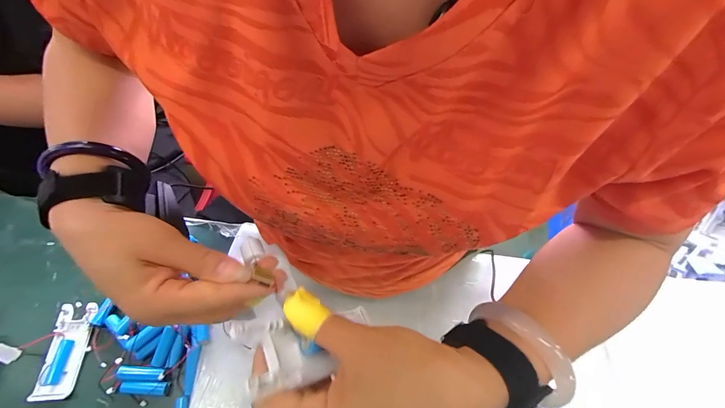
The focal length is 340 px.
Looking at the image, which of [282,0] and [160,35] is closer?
[282,0]

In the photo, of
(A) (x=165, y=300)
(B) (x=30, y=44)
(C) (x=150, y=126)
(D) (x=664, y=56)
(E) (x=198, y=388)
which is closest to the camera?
(D) (x=664, y=56)

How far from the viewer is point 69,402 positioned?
377 mm

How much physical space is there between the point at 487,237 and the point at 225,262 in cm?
17.6

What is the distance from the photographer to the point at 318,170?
215 mm

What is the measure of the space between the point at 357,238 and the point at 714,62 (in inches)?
7.81

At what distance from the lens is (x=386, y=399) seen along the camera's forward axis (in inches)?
7.23

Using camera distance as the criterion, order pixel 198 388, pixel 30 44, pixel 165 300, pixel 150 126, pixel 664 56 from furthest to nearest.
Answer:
pixel 30 44 → pixel 198 388 → pixel 150 126 → pixel 165 300 → pixel 664 56

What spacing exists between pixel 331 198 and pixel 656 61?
180 millimetres

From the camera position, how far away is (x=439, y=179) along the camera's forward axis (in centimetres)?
20.2

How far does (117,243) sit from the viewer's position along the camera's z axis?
222 mm

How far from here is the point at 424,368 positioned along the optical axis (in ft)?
0.634

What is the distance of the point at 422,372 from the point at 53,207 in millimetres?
262

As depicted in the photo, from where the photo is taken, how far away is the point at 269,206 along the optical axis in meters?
0.232

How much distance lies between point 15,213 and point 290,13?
0.576 m

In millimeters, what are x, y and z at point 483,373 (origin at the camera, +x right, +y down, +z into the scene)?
(68, 96, 190)

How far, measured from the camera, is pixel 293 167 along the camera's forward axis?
0.216 m

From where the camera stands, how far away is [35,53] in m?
0.601

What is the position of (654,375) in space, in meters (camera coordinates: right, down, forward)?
(0.394, 0.231, 0.453)

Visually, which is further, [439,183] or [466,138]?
[439,183]

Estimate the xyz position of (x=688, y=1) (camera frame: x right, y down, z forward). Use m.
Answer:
(0.124, -0.077, 0.128)

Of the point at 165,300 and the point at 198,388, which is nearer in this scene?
the point at 165,300

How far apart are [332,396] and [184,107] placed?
18.4cm
